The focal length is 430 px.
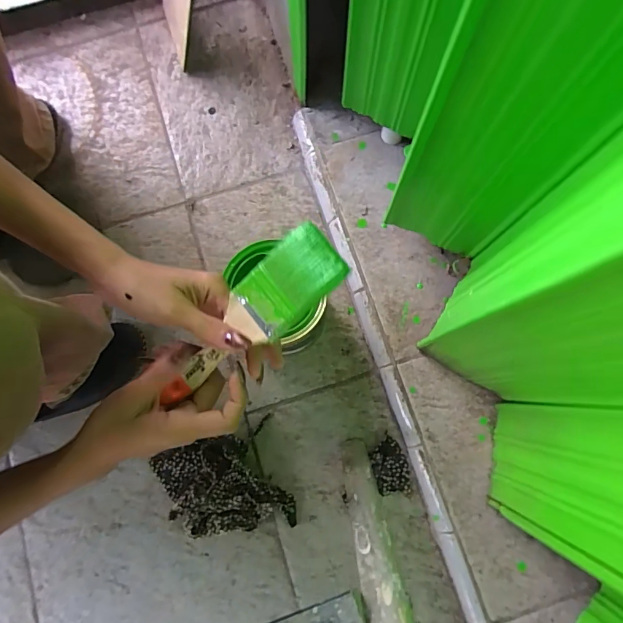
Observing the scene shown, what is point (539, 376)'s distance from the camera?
0.355m

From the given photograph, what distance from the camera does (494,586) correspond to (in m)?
0.470

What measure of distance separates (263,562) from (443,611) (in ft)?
0.695

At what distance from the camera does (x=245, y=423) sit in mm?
535

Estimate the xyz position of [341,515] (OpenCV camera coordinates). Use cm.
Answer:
(3.6, 24.2, 51.2)

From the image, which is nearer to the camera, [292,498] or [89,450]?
[89,450]

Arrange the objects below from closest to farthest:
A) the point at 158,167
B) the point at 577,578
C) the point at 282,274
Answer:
the point at 282,274
the point at 577,578
the point at 158,167

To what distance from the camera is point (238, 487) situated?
0.505 m

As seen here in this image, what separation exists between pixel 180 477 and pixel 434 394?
315 mm

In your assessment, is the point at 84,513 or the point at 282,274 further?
the point at 84,513

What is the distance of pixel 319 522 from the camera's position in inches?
20.18

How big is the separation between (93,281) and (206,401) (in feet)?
0.406

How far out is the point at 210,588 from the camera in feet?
1.646

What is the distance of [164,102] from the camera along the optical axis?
0.613 m

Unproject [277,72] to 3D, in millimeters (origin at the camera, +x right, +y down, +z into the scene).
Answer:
(-49, -342, 618)

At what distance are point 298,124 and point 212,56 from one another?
17.8 cm

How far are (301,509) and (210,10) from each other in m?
0.699

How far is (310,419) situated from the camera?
53.4cm

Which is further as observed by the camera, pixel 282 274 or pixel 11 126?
pixel 11 126

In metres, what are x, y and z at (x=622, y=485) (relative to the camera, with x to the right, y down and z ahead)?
(0.205, 0.115, 0.285)

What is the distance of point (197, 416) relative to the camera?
1.035ft

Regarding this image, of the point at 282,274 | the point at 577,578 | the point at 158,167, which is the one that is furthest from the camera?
the point at 158,167

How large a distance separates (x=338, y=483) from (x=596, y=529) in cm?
28.1
